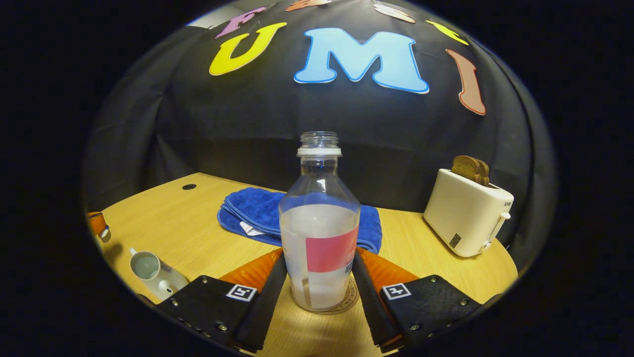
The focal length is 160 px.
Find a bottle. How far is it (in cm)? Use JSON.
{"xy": [320, 207], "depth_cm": 8.5}
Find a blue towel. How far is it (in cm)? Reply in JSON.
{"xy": [249, 206], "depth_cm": 25.9}
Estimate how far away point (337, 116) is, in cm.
30.6
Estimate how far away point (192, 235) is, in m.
0.19
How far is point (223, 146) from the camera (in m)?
0.41
